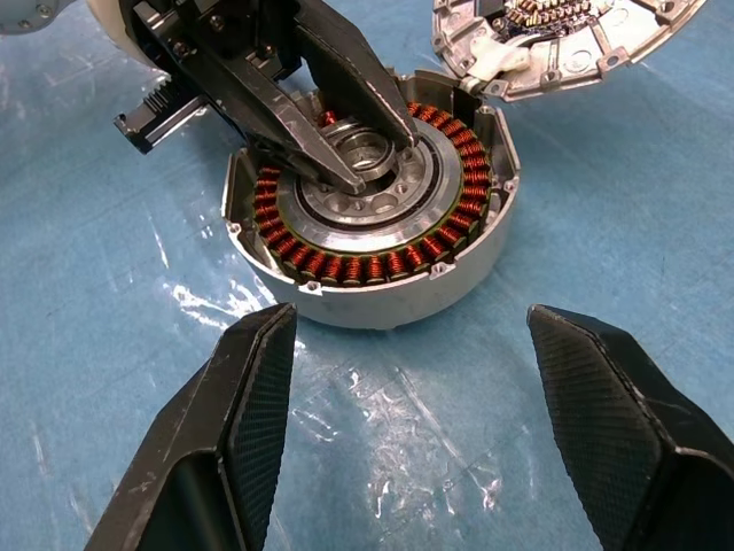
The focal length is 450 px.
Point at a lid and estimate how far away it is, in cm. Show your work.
Location: (510, 51)
Edges: (435, 50), (651, 50)
Size in the image = 651 - 435 = 216 px
Actual size ≈ 6.8 cm
Depth = focal length · actual size / size in the image = 450 · 6.8 / 216 = 14.2 cm
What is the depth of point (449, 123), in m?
0.153
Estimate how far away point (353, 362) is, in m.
0.147
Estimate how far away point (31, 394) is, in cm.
16.1
